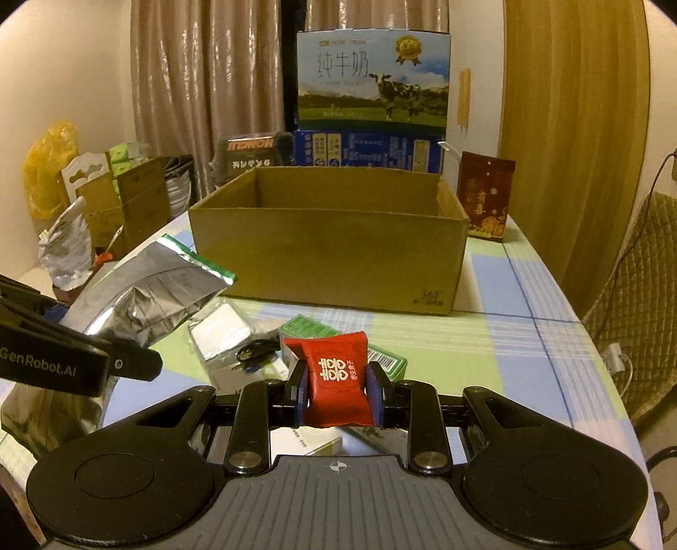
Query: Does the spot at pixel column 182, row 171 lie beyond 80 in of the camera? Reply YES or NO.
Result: NO.
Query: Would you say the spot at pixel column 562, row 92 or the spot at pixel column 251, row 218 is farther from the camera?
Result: The spot at pixel column 562, row 92.
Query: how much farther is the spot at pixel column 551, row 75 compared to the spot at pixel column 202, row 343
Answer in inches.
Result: 7.7 in.
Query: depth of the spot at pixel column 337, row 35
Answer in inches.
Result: 16.3 in.
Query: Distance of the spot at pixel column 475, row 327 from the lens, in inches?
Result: 14.3 in.
